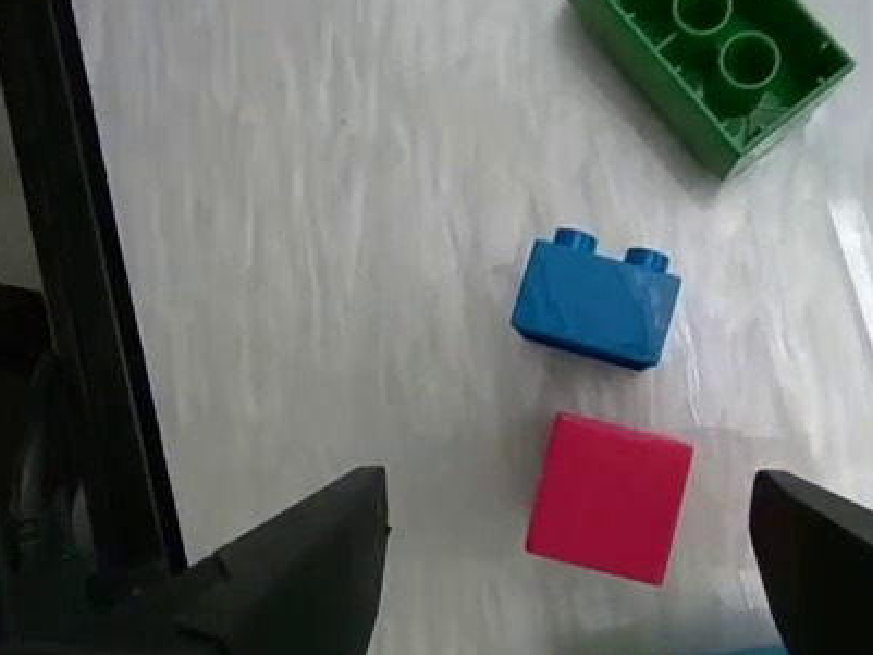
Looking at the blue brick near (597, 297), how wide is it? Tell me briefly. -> It's about 21mm across.
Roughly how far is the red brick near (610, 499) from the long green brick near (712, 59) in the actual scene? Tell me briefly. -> They're about 100mm apart.
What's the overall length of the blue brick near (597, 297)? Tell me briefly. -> Roughly 31mm.
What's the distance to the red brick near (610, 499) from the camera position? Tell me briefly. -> It's 145mm away.
